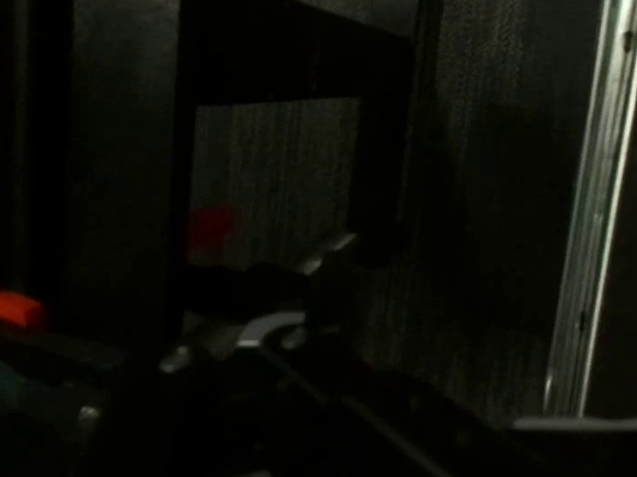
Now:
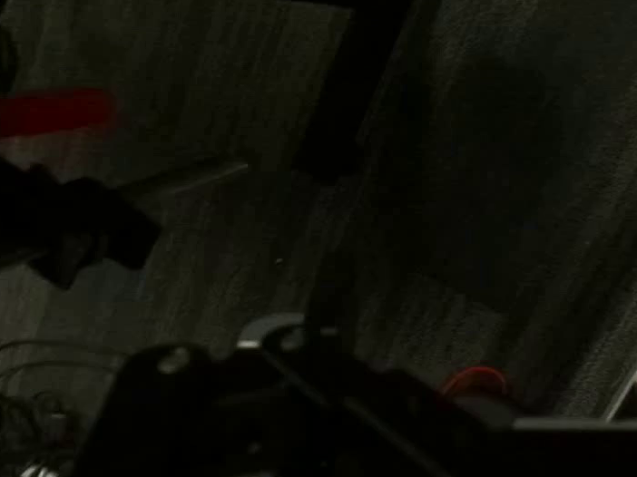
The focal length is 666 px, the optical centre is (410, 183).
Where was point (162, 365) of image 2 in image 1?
on the gripper
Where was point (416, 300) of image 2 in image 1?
[495, 354]
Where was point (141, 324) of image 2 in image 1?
hidden
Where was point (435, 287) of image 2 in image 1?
[510, 335]
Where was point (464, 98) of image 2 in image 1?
[482, 150]
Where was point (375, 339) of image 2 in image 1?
[468, 406]
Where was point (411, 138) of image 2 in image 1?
[445, 202]
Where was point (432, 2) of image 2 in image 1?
[428, 74]
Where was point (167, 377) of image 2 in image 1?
on the gripper
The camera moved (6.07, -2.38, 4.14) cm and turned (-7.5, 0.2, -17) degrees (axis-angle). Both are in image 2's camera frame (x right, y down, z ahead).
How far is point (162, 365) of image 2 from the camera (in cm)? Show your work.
In image 1: it moves with the camera, so can't triangulate
Estimated depth ~ 10.5 cm
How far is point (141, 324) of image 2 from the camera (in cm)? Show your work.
In image 1: hidden, so can't triangulate
Estimated depth ~ 120.3 cm
